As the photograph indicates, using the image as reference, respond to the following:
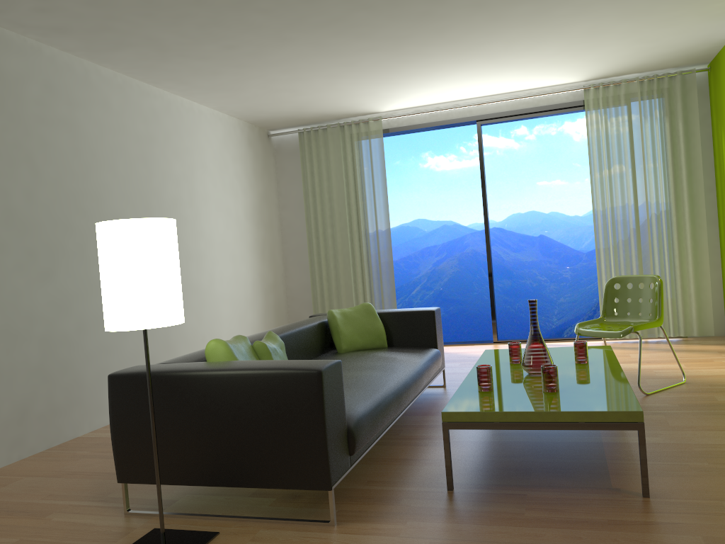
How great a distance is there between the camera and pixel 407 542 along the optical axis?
227 centimetres

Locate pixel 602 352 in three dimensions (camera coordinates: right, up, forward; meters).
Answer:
(1.47, -0.49, 3.85)

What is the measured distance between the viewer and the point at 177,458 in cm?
264

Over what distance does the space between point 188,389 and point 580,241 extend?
11.0 meters

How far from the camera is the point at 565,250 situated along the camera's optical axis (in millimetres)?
12453

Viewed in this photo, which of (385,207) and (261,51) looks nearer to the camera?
(261,51)

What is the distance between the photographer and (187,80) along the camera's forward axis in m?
5.22

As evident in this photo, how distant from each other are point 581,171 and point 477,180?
6.61 feet

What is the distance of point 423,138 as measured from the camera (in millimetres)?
12979

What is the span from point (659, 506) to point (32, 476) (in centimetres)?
312

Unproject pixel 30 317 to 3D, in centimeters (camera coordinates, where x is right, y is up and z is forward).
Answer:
(-207, -28, 391)

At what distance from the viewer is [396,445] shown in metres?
3.44

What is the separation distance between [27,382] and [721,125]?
6014 millimetres

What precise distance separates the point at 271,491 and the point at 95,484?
99 centimetres

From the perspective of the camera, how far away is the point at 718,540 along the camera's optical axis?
2.10 meters

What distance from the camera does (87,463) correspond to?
3583 millimetres

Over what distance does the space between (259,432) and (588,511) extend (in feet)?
4.30

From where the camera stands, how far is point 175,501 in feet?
9.40

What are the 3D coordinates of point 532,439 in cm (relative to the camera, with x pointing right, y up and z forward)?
(91, -90, 336)

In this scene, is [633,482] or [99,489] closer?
[633,482]

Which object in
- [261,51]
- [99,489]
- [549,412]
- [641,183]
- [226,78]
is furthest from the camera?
[641,183]

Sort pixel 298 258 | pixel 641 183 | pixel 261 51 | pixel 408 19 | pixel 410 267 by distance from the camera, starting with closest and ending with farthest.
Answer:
pixel 408 19, pixel 261 51, pixel 641 183, pixel 298 258, pixel 410 267

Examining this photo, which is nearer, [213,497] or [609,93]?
[213,497]
